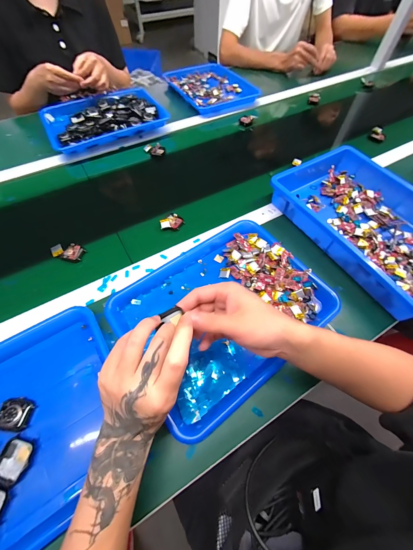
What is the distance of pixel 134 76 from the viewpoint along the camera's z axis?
1450 millimetres

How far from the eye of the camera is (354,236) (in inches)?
18.43

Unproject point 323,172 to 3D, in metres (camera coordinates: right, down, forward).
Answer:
(0.292, -0.256, 0.566)

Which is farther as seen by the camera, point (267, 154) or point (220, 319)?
point (267, 154)

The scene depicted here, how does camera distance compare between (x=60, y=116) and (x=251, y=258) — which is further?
(x=60, y=116)

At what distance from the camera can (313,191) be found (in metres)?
0.545

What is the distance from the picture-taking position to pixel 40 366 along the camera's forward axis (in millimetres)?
361

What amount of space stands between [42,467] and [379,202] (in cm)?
76.0

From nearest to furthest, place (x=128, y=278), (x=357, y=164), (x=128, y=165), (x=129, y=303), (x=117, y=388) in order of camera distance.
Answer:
(x=117, y=388)
(x=129, y=303)
(x=128, y=278)
(x=357, y=164)
(x=128, y=165)

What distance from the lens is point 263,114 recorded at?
1297 millimetres

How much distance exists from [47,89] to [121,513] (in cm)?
96.2

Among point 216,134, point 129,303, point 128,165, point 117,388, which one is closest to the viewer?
point 117,388

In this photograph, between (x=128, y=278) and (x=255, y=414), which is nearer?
(x=255, y=414)

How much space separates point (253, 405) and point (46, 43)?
3.552 feet

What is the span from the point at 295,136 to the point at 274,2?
1.855ft

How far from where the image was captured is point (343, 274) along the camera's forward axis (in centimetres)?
44.2

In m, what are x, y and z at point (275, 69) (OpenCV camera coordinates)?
(0.277, -0.819, 0.907)

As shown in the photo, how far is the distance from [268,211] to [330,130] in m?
1.413

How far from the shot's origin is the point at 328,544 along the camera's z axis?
0.307 m

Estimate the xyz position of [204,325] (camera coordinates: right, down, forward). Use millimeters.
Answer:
(-2, 53, 242)

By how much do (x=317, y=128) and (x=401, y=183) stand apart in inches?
50.63

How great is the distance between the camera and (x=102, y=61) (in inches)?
26.18

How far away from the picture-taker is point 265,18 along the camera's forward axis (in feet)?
2.933
